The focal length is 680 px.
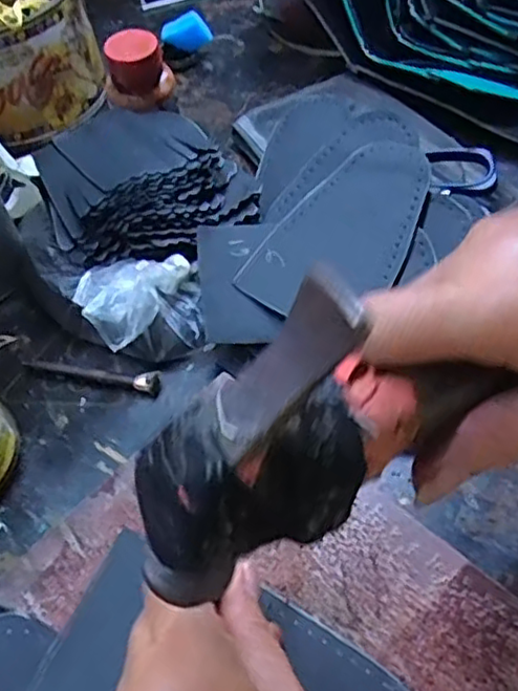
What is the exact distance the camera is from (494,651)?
0.295m

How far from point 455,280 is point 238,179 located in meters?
0.277

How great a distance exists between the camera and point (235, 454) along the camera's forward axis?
0.538ft

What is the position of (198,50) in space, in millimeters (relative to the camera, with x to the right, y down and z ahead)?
(-58, -282, 630)

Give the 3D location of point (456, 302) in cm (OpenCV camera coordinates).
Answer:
(5.4, -1.2, 18.7)

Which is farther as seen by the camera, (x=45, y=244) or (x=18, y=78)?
(x=18, y=78)

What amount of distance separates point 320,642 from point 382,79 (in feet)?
1.351

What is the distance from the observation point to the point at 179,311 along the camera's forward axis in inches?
16.43

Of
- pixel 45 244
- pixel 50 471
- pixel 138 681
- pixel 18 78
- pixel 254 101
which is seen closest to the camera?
pixel 138 681

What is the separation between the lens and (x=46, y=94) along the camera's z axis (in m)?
0.549

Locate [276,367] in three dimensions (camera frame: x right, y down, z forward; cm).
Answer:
(0.4, 0.5, 16.1)

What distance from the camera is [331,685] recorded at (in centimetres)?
29.0

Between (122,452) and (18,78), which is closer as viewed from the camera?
(122,452)

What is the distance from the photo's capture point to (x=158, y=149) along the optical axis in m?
0.428

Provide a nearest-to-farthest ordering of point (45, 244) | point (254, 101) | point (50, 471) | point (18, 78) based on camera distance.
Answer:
point (50, 471) < point (45, 244) < point (18, 78) < point (254, 101)

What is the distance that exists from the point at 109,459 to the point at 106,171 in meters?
0.175

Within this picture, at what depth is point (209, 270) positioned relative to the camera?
1.377 ft

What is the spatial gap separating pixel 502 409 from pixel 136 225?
0.879ft

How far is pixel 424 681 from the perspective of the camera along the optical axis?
0.292 meters

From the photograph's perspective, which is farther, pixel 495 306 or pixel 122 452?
pixel 122 452

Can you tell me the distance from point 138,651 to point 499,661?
14.9 cm

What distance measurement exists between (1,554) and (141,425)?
9.8 cm

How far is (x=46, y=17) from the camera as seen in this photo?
515mm
